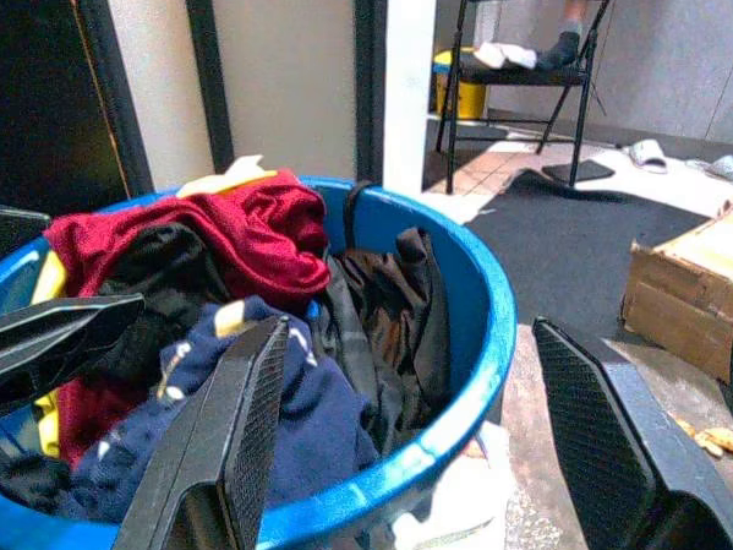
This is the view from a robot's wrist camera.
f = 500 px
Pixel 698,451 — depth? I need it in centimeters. 7.0 cm
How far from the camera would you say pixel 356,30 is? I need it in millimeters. 955 mm
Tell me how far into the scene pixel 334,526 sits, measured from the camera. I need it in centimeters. 16.0 cm
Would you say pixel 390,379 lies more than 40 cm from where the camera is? no
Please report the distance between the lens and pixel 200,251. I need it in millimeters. 321 mm
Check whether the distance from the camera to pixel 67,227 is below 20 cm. no
